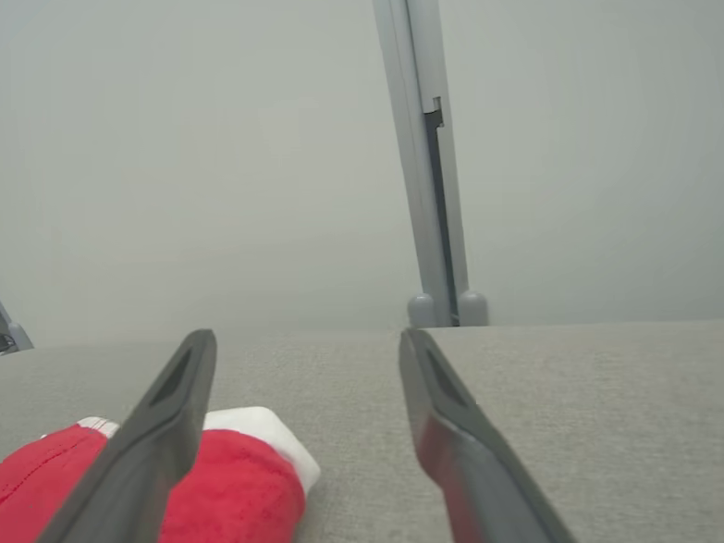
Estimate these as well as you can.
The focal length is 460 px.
**In this picture, how far from the camera is the garment at column 224, row 504 in mm? Roughly is fine. Digits only.**
165

**Taking point column 654, row 345 as the closer one, how much farther is point column 430, row 277 in mm? Roughly is fine. Digits only.**
392

**What distance separates point column 99, row 35 from the camera in mm? Roughly is fine. Digits only.**
643

**From where the camera sits, does point column 36, row 300 lie nearer than point column 210, row 155? True or false?**
false

**Is it point column 427, row 415 or point column 88, row 318 that's farther from the camera?**
point column 88, row 318

